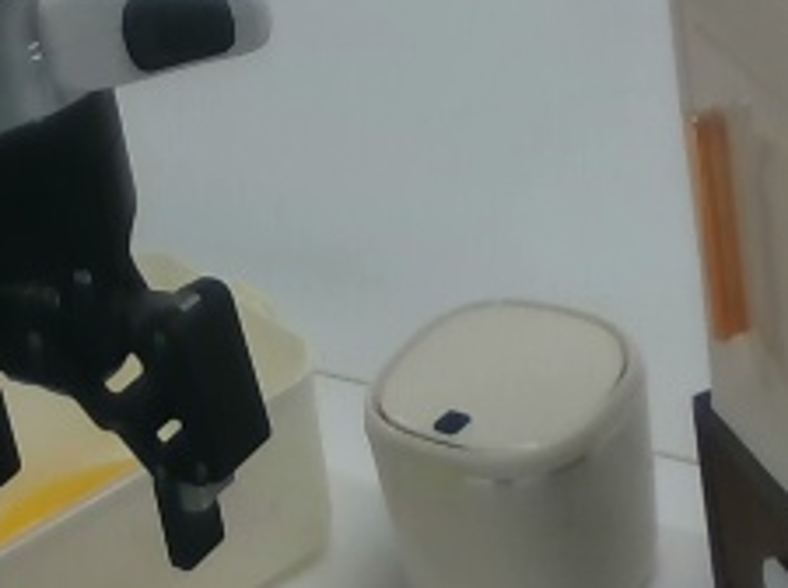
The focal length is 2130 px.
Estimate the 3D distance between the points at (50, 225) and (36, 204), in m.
0.009
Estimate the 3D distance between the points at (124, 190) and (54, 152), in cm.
3.6
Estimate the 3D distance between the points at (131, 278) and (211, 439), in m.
0.055
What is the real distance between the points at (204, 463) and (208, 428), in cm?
1.5
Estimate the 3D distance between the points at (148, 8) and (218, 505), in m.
0.170
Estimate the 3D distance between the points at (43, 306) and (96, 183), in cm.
5.0
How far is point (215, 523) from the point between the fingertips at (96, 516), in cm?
5.9
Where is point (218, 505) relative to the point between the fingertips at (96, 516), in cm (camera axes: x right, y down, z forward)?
4.1, -0.7, -4.4
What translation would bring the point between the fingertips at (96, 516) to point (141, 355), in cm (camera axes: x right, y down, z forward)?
1.7, -5.5, -4.4
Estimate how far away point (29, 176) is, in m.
0.610
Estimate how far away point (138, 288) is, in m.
0.650
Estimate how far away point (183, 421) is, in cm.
64.2
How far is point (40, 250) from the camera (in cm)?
62.3
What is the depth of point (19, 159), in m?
0.607
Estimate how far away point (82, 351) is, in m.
0.656
